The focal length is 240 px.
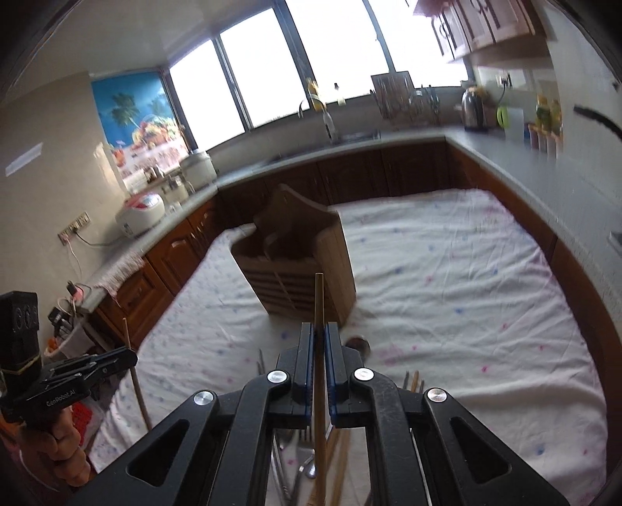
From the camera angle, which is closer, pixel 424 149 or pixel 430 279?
pixel 430 279

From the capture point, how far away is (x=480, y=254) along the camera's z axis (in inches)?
13.43

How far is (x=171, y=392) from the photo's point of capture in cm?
30.1

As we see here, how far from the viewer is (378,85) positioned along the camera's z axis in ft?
3.83

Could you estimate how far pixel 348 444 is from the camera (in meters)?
0.20

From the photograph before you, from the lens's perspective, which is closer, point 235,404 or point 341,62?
point 235,404

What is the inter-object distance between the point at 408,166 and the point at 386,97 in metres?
0.54

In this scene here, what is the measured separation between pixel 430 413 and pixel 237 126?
2.36m

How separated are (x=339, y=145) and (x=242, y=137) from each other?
1031mm

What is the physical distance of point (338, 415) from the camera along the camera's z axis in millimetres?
65

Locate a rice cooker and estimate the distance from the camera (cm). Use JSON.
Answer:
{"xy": [141, 214], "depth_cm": 109.7}

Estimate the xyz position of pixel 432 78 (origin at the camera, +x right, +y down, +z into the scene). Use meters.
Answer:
(0.881, -1.417, 1.225)

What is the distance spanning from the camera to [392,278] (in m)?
0.37

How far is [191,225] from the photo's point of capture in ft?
4.09

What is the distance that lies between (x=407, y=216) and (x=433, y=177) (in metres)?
0.84

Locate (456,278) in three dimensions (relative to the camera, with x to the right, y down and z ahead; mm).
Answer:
(215, 18, 322)

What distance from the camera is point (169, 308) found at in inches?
19.83

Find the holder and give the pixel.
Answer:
(299, 257)
